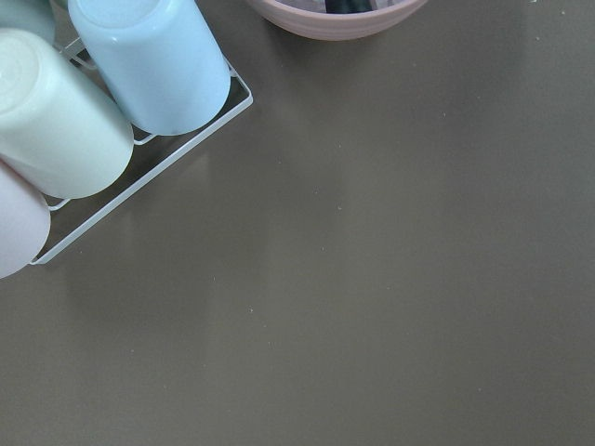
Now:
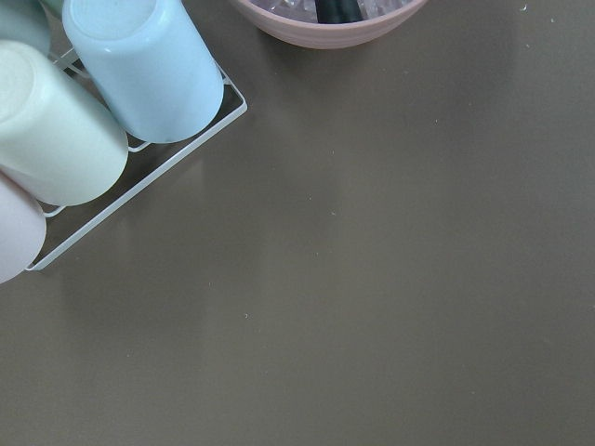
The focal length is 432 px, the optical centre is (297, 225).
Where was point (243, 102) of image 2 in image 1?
[249, 95]
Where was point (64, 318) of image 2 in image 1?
[68, 312]
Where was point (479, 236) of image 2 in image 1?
[487, 231]
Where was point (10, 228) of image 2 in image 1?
[15, 220]
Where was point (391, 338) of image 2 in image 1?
[398, 334]
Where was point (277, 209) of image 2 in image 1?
[283, 203]
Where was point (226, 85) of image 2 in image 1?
[232, 78]
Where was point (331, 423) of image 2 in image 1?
[337, 418]
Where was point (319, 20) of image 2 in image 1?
[327, 10]
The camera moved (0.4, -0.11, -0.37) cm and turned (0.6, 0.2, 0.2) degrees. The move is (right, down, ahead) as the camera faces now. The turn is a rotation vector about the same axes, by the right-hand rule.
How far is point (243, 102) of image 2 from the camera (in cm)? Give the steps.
In image 1: (249, 95)
Lens distortion: small
Corrected for the turn = (249, 95) rotated by (-0.6, -0.2, -0.2) degrees = (247, 100)
Shift in x = 247 − 243 = 4 px, too small to triangulate
Depth ≈ 36.1 cm
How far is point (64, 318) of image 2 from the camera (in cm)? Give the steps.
In image 1: (68, 312)
Lens distortion: small
Corrected for the turn = (68, 312) rotated by (-0.6, -0.2, -0.2) degrees = (66, 318)
Shift in x = 66 − 64 = 2 px, too small to triangulate
Depth ≈ 35.7 cm
